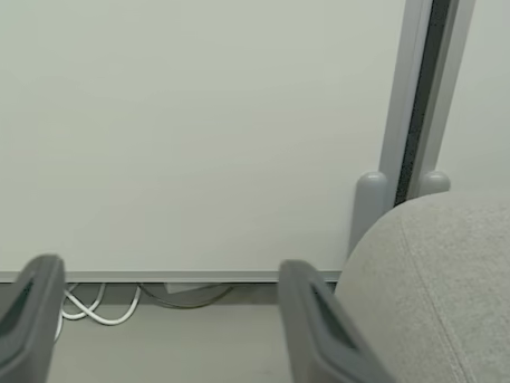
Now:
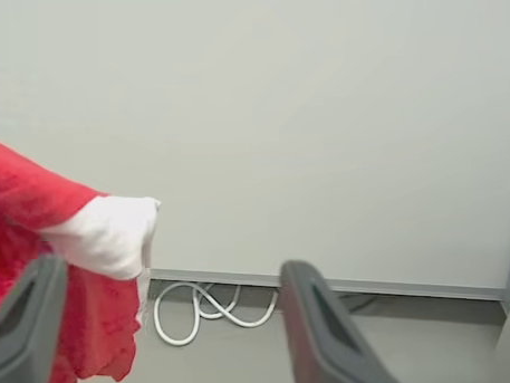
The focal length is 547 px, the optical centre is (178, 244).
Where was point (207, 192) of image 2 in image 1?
[58, 190]
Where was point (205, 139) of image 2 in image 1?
[52, 135]
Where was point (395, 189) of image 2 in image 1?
[241, 181]
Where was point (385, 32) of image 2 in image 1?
[218, 29]
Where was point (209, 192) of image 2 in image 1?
[60, 190]
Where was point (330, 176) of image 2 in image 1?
[179, 171]
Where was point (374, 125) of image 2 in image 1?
[216, 119]
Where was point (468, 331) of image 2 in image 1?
hidden
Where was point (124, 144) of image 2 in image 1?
out of view
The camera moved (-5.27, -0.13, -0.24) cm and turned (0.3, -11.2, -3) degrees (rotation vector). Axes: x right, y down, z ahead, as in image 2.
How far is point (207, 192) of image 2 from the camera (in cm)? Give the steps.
Match in image 1: (58, 190)
Lens distortion: small
Without the rotation = (58, 190) rotated by (-0.3, 11.2, 3) degrees = (170, 191)
Parallax in x = 170 − 207 = -37 px
Pixels from centre = 170 − 178 = -8 px
Depth = (focal length × move right − pixels from centre × move ahead) / parallax = (547 × (-5.27) − (-8) × (-0.24)) / (-37) = (-2882.69 − 1.92) / (-37) = -2884.61 / (-37) = 78.0 cm
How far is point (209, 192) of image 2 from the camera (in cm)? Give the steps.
Match in image 1: (60, 190)
Lens distortion: small
Without the rotation = (60, 190) rotated by (-0.3, 11.2, 3) degrees = (172, 191)
Parallax in x = 172 − 209 = -37 px
Pixels from centre = 172 − 178 = -6 px
Depth = (focal length × move right − pixels from centre × move ahead) / parallax = (547 × (-5.27) − (-6) × (-0.24)) / (-37) = (-2882.69 − 1.44) / (-37) = -2884.13 / (-37) = 77.9 cm
